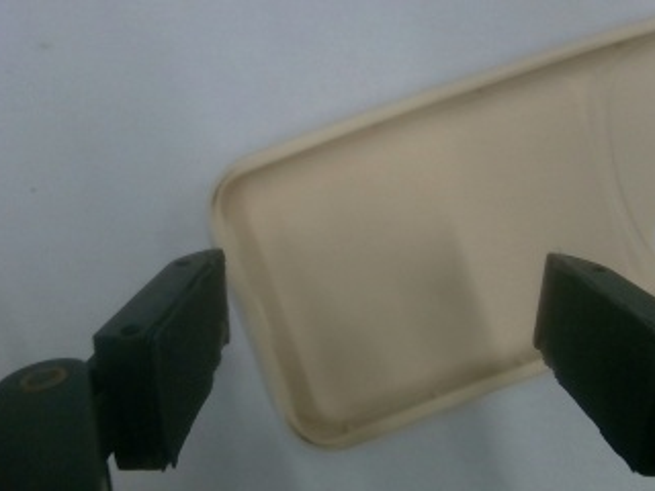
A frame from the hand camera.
Query: What is the distance between the surface at (86,221) and the surface at (238,88), measured point to point?
[a] 0.03 m
[b] 0.06 m
Result: [b]
Query: How far from the camera would you say the beige soft phone case seen at (479,254) is?
[a] 0.19 m
[b] 0.09 m
[c] 0.06 m
[d] 0.13 m
Result: [d]
Query: How far does the camera sit from the surface at (572,191)?
[a] 0.28 m
[b] 0.60 m
[c] 0.13 m
[d] 1.28 m
Result: [c]
Query: If you measured straight from the beige soft phone case seen at (479,254) to the surface at (7,295) with a ruler, what would you get?
[a] 0.13 m
[b] 0.09 m
Result: [a]
Query: what is distance of the surface at (234,111) to the camera
[a] 0.12 m
[b] 0.26 m
Result: [a]
Query: At what distance from the camera does the surface at (7,295) appear?
[a] 0.19 m
[b] 0.30 m
[c] 0.12 m
[d] 0.08 m
Result: [c]
Query: What distance separates the surface at (1,340) from the camera?
[a] 0.06 m
[b] 0.13 m
Result: [b]
Query: If I'm looking through this camera, how far away is the surface at (631,179)?
[a] 0.05 m
[b] 0.20 m
[c] 0.08 m
[d] 0.13 m
Result: [d]
